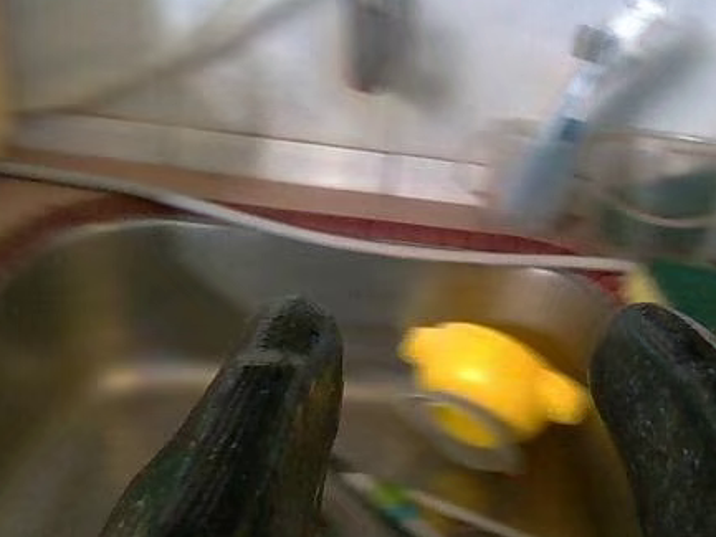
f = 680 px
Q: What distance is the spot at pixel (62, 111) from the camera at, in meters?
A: Roughly 0.572 meters.
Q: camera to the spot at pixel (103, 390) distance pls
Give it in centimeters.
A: Roughly 51.6 centimeters.
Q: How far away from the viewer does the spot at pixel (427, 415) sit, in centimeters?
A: Roughly 51.2 centimeters.
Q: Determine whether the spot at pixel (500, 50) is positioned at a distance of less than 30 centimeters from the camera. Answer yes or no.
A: No.
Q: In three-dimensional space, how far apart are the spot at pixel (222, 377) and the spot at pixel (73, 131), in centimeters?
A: Roughly 55.9 centimeters.
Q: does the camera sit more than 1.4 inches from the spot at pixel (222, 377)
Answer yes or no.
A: Yes.
